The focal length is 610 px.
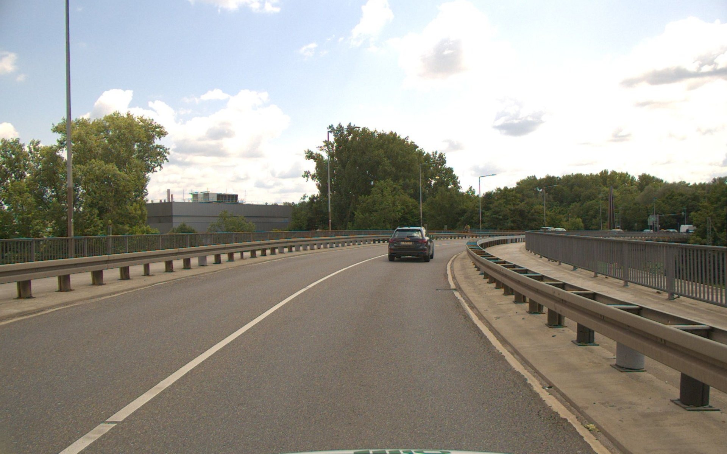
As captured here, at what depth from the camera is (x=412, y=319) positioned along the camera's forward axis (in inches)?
399

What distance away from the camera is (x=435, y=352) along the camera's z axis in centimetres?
750

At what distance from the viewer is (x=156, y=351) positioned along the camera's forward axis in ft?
23.9

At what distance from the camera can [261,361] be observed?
6818 mm

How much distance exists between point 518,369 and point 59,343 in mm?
5675

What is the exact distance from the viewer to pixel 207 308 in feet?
36.6

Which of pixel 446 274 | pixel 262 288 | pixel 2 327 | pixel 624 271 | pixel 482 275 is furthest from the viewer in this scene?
pixel 446 274

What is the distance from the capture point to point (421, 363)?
688 centimetres

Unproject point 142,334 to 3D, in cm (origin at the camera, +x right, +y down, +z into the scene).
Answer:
(-308, 144, 832)

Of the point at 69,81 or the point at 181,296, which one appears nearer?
the point at 181,296

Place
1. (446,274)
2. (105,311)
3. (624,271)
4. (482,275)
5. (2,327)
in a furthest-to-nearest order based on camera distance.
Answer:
(446,274), (482,275), (624,271), (105,311), (2,327)

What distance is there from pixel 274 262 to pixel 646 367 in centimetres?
1912

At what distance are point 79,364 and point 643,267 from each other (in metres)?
10.7

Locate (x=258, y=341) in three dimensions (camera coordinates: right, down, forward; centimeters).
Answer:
(-146, 148, 802)

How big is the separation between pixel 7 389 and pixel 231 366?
2.07 metres

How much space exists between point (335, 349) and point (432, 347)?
49.3 inches

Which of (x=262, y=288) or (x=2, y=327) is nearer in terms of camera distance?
(x=2, y=327)

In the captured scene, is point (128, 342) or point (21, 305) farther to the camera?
point (21, 305)

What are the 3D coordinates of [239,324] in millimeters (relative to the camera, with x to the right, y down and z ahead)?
(-1984, 1479, 9373)

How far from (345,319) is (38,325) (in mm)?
4636

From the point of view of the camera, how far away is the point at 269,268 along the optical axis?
2118cm

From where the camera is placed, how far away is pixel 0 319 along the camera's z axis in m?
9.35

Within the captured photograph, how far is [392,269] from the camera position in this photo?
69.2ft
